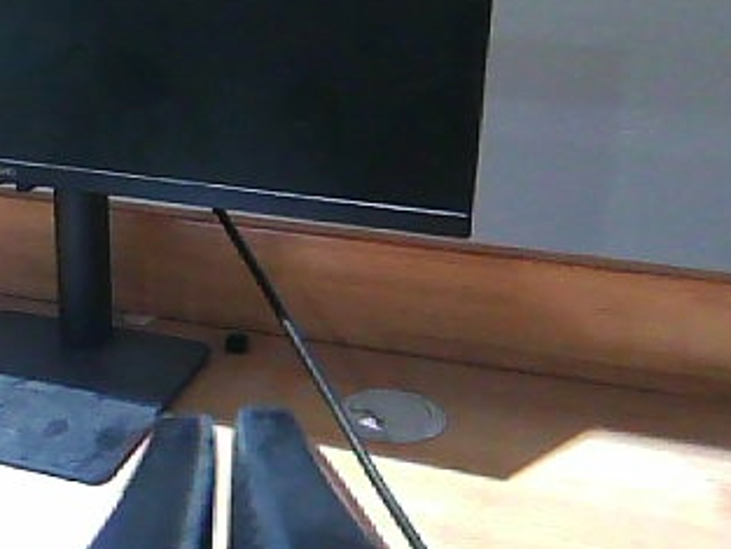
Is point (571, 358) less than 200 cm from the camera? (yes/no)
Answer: Yes.
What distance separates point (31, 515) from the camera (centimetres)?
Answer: Approx. 60 cm.
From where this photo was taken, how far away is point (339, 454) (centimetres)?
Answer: Approx. 68 cm.
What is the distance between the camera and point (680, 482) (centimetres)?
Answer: Approx. 68 cm.
